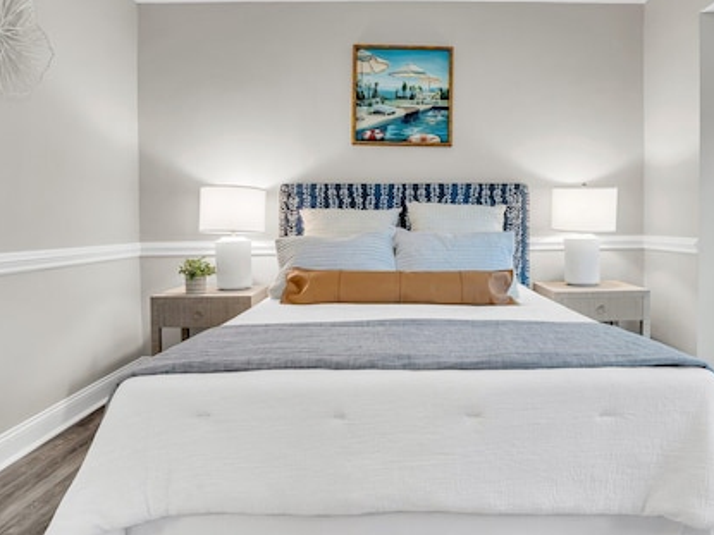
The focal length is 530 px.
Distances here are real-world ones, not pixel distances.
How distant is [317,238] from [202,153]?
120 cm

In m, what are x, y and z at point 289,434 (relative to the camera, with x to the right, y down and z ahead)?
(-0.17, 0.44, 1.46)

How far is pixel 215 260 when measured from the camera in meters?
3.53

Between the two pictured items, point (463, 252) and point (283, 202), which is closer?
point (463, 252)

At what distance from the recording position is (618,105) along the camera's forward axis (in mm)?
3493

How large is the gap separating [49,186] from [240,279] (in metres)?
1.09

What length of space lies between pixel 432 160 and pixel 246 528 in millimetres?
2677

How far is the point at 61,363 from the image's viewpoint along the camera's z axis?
298 centimetres

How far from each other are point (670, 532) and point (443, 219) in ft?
7.00

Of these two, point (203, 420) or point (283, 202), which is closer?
point (203, 420)

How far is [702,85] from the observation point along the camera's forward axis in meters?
2.89

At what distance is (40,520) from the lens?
2123mm

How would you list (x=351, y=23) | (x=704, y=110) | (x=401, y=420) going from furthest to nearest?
(x=351, y=23)
(x=704, y=110)
(x=401, y=420)

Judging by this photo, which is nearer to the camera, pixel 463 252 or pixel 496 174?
pixel 463 252

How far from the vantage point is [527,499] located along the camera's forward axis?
1415 mm

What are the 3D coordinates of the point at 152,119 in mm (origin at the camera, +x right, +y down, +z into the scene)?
(-1367, -1006, 3694)

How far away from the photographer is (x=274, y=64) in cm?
361

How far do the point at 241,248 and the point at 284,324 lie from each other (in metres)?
1.33

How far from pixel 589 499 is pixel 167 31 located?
366 cm

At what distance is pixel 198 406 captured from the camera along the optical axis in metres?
1.49

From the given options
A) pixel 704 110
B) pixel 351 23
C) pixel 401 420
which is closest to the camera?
pixel 401 420

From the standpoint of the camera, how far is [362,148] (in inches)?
143

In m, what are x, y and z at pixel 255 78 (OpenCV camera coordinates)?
(-0.68, -1.29, 3.63)
